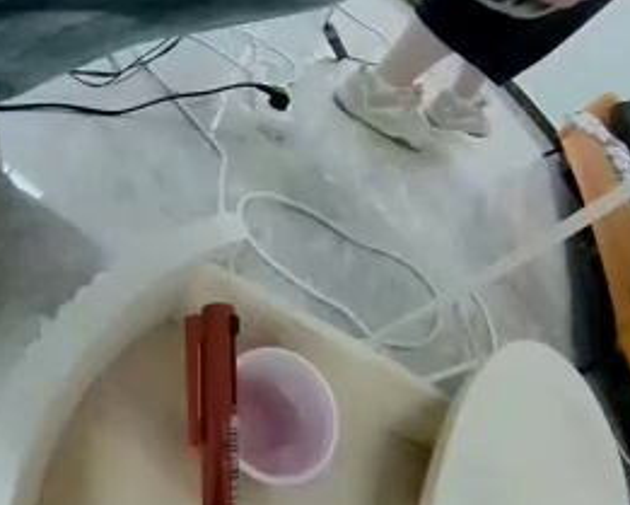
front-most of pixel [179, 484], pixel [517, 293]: Pixel [179, 484]
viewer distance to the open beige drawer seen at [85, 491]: 15.3 cm
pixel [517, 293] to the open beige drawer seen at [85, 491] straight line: 93.7 cm
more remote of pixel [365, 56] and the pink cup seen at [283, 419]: Pixel [365, 56]
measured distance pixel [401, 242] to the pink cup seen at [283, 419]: 49.5 cm
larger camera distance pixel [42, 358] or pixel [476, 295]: Pixel [476, 295]
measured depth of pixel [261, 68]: 75.5 cm
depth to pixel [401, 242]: 66.2 cm
